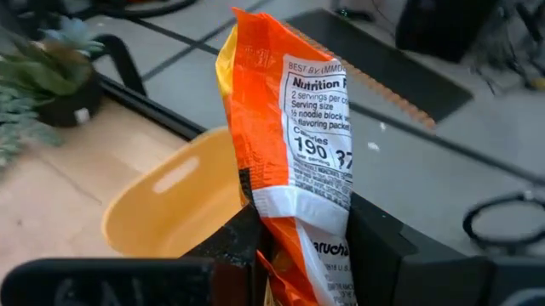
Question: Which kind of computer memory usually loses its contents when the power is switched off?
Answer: RAM usually loses its contents when the power is switched off.

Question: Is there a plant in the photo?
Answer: Yes, there is a plant in a dark pot on the left.

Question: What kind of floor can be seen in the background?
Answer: The floor in the background is made of pale grey tiles with dark lines between them.

Question: Range to point (485,127)?
Answer: around 153.7 cm

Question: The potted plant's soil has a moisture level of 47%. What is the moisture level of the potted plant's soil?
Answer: The moisture level of the potted plant's soil is 47%.

Question: Of the orange Maruchan packet at (293,127) and point (100,21), which has the smaller depth?
Answer: the orange Maruchan packet at (293,127)

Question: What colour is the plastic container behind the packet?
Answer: The plastic container is a yellow-orange colour.

Question: Work out which of point (335,229) and point (113,155) is closer to the camera.
Answer: point (335,229)

Question: For point (404,220) and point (436,251), which is farther from the camera?
Answer: point (404,220)

